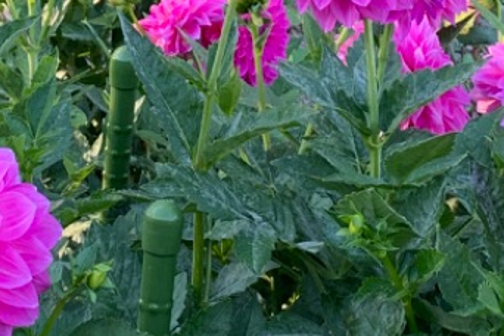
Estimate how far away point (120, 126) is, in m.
1.057
